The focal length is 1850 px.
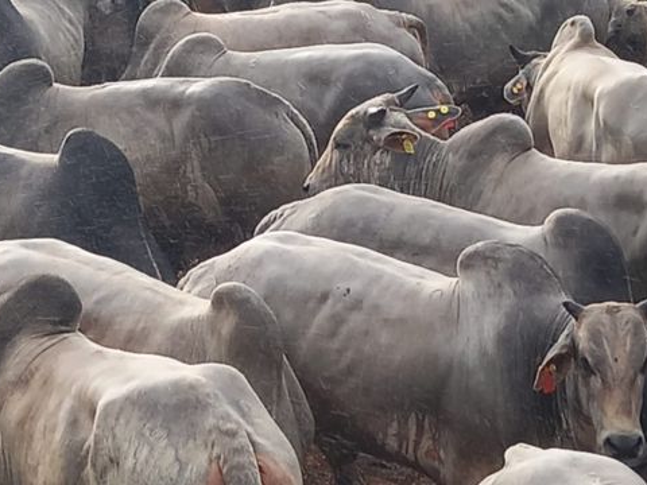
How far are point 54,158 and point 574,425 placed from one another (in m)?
3.45

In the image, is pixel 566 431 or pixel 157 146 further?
pixel 157 146

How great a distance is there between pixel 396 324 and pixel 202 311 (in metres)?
0.92

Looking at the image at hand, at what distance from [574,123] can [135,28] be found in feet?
12.2

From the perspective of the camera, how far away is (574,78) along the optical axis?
11.6 metres

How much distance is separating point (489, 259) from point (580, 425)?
83 cm

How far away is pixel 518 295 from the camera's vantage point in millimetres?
7682

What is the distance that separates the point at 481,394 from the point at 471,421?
12 cm

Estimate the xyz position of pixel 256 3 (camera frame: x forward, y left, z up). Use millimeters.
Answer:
(14176, 511, 1831)

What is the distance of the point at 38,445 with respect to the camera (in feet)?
22.2

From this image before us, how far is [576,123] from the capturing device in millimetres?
11294

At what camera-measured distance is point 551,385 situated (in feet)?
24.0

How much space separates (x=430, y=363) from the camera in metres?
7.75

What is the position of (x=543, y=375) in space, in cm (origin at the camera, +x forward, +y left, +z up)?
(726, -86, -52)

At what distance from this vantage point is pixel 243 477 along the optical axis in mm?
5869

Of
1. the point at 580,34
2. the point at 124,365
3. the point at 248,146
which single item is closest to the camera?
the point at 124,365

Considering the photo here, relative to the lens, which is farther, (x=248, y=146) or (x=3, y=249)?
(x=248, y=146)

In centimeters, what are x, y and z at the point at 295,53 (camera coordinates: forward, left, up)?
(1158, 17, 118)

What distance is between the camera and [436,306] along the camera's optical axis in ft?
25.8

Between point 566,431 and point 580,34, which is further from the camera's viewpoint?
point 580,34

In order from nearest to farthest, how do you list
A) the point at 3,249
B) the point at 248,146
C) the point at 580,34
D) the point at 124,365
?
1. the point at 124,365
2. the point at 3,249
3. the point at 248,146
4. the point at 580,34

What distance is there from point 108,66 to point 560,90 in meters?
3.86

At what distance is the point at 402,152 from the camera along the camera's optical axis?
9972 millimetres
